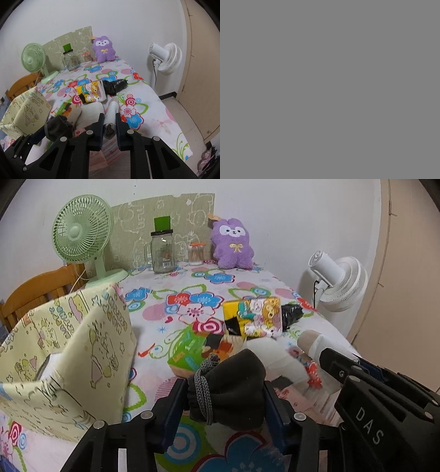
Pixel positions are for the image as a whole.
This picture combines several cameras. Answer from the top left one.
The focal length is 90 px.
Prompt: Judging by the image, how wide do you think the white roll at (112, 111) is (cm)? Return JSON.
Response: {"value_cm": 1.5}

